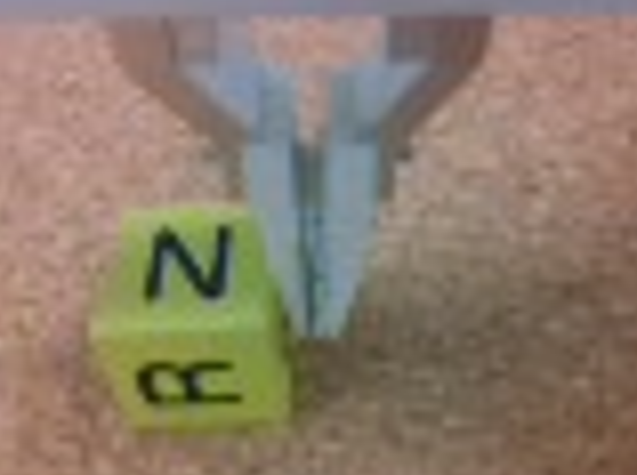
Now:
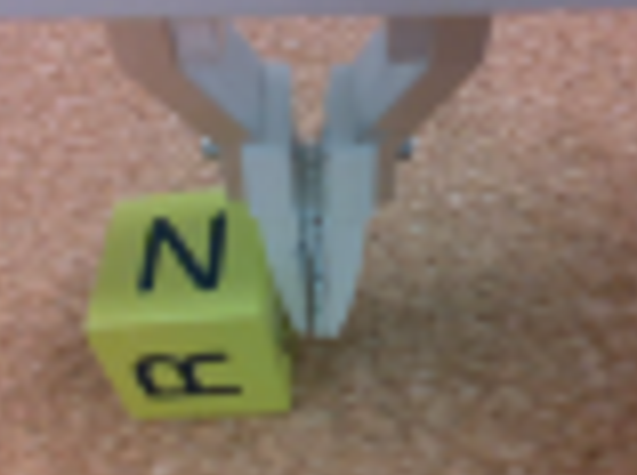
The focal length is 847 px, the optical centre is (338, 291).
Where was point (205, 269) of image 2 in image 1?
moved
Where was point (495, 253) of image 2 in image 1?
hidden
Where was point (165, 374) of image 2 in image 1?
moved
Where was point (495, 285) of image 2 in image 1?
hidden
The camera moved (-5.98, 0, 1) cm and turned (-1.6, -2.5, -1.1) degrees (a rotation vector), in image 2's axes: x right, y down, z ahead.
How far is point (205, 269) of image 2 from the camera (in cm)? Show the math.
Same point in image 1: it moved, so can't triangulate
Estimated depth ≈ 17.5 cm
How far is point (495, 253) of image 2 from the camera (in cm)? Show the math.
Same point in image 1: hidden, so can't triangulate
Estimated depth ≈ 20.3 cm
